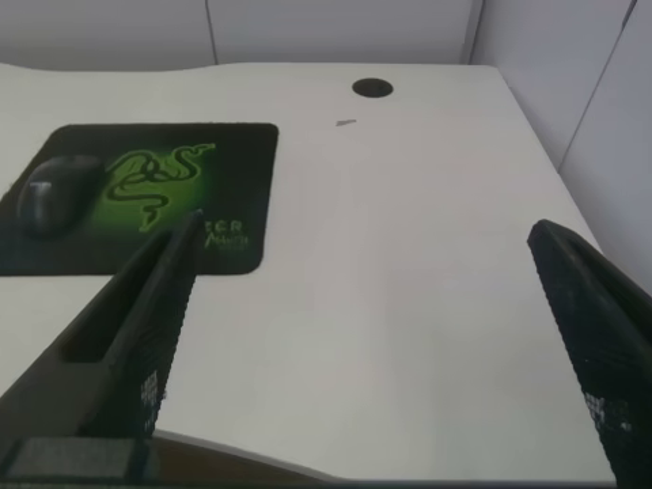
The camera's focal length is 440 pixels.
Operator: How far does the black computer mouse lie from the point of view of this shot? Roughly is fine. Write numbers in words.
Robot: Four hundred twenty-four millimetres
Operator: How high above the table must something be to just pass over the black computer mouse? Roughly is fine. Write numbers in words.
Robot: Thirty-seven millimetres
